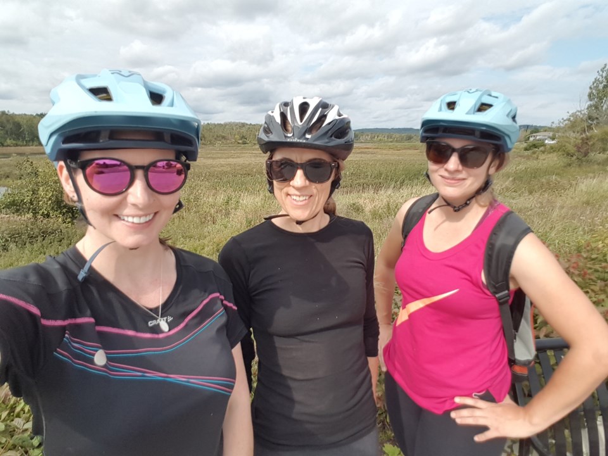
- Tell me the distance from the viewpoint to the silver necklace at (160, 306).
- 0.633 metres
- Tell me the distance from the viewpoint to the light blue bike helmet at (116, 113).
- 0.561 metres
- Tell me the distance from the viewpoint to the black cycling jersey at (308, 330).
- 0.819 metres
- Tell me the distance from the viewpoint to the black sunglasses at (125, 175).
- 0.590 metres
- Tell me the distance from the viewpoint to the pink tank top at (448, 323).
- 0.839 metres
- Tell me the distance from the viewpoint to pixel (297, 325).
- 0.815 metres
